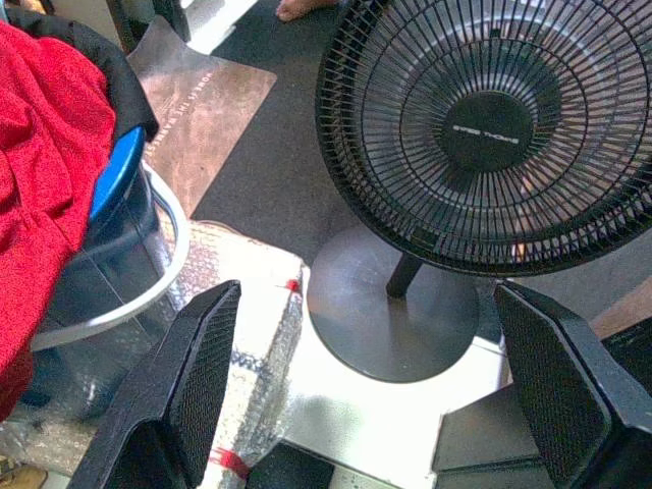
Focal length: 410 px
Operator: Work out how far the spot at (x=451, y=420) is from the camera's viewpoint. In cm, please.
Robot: The spot at (x=451, y=420) sits about 64.8 cm away.
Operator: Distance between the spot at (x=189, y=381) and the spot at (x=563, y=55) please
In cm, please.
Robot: Somewhere around 34.8 cm.
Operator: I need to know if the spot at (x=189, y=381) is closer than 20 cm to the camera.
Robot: yes
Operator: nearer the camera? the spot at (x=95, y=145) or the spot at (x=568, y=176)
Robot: It looks like the spot at (x=95, y=145) is nearer.
